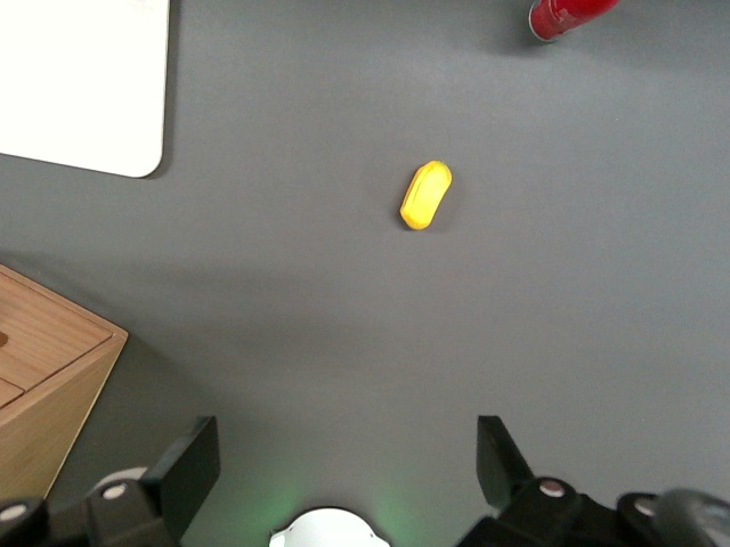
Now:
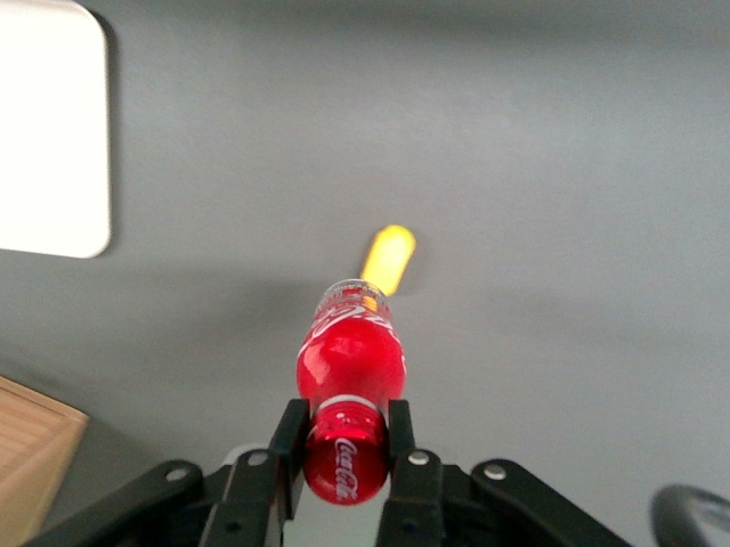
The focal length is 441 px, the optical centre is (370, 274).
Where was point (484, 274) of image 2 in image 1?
[515, 216]
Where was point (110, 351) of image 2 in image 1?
[154, 271]
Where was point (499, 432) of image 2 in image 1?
[517, 373]
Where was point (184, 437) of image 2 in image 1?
[218, 359]
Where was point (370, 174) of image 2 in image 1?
[414, 112]
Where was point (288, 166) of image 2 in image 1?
[336, 100]
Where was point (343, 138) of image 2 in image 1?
[391, 75]
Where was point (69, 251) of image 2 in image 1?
[122, 171]
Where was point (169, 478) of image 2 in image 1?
on the gripper
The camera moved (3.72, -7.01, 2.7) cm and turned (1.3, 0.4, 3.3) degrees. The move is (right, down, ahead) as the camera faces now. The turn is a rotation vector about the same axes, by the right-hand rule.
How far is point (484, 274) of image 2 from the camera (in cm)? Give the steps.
Same point in image 1: (515, 216)
Lens distortion: small
Corrected for the turn = (515, 216) rotated by (-1.3, -0.4, -3.3) degrees = (508, 218)
Shift in y = 218 - 274 = -56 px
Pixels from centre = 218 - 274 = -56 px
Depth = (focal length * move down - pixels from centre * move ahead) / shift = (441 * (-7.01) - (-56) * 2.7) / (-56) = (-3091.41 - (-151.2)) / (-56) = -2940.21 / (-56) = 52.5 cm
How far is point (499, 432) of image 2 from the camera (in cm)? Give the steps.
Same point in image 1: (517, 373)
Lens distortion: small
Corrected for the turn = (517, 373) rotated by (-1.3, -0.4, -3.3) degrees = (520, 375)
Shift in y = 375 - 432 = -57 px
Pixels from centre = 375 - 274 = 101 px
Depth = (focal length * move down - pixels from centre * move ahead) / shift = (441 * (-7.01) - 101 * 2.7) / (-57) = (-3091.41 - 272.7) / (-57) = -3364.11 / (-57) = 59.0 cm
